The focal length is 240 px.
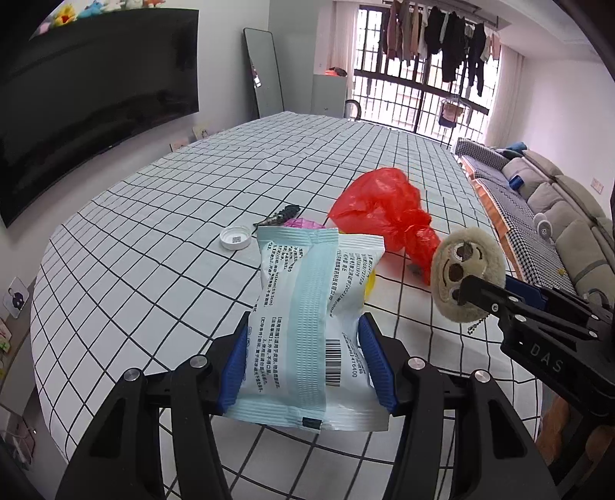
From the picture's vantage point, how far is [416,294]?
9.54 inches

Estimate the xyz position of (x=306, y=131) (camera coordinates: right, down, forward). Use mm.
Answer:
(-3, -419, 708)

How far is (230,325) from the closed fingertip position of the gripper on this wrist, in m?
0.10

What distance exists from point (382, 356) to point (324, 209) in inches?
11.50

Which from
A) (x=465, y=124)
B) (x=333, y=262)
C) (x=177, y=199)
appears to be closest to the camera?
(x=333, y=262)

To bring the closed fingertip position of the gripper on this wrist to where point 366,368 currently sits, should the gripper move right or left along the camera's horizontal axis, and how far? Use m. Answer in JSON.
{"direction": "right", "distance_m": 0.024}

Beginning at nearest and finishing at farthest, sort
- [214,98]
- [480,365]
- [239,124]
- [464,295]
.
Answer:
1. [464,295]
2. [480,365]
3. [214,98]
4. [239,124]

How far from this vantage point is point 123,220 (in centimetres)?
31.1

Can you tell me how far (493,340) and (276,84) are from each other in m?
2.48

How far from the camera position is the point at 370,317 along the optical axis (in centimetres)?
10.5

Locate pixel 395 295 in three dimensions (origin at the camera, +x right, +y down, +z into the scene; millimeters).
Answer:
(95, 41, 240)

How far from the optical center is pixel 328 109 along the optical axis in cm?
201.0

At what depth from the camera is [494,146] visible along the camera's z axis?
7.874 feet

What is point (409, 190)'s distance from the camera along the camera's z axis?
230mm

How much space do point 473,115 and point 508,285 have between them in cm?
421.5

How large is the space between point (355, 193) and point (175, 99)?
150.7 centimetres

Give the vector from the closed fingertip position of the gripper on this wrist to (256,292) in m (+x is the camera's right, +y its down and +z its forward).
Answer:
(-0.052, 0.000, 0.102)

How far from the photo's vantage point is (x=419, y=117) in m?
3.02

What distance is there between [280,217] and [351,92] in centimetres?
369.9

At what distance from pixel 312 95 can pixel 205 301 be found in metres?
2.37

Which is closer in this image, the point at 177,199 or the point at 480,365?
the point at 480,365

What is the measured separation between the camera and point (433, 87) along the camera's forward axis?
256.9cm

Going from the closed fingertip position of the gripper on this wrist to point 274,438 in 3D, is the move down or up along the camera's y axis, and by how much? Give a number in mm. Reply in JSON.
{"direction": "down", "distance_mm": 98}

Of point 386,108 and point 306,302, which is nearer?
point 306,302

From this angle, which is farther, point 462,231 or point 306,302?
point 462,231

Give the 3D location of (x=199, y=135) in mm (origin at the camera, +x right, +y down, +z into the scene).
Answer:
(-795, -898, 1432)

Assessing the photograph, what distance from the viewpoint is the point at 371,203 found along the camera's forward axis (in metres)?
0.24
